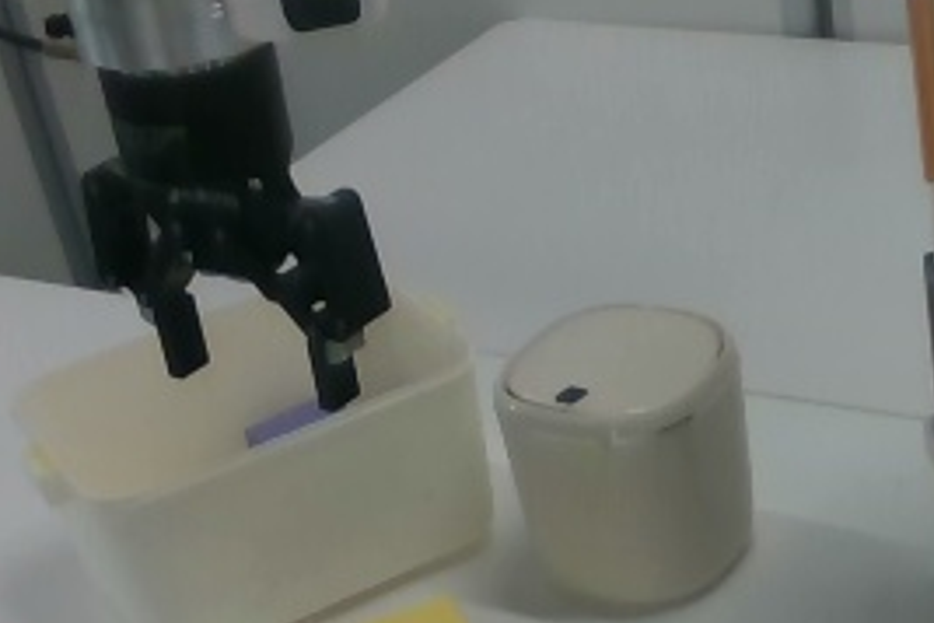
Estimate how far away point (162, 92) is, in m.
0.884
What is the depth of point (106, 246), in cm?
98.3
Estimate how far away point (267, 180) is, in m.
0.919
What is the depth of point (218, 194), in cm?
93.0
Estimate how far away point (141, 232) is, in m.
0.993
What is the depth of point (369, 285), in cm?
93.9
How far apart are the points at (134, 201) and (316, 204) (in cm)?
11.2
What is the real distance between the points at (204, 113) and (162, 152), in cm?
2.5
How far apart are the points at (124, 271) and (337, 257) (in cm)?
13.4
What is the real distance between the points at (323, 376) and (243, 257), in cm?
6.4
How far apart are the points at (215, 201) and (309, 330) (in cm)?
6.9
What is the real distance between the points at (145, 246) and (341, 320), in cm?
13.4
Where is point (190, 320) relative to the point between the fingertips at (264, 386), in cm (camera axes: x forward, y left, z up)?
1.2, 3.8, 3.2
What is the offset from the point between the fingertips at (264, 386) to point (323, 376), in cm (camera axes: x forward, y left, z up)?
-4.0, -3.6, 0.2
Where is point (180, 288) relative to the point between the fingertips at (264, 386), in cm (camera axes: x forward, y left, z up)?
0.3, 4.0, 4.6
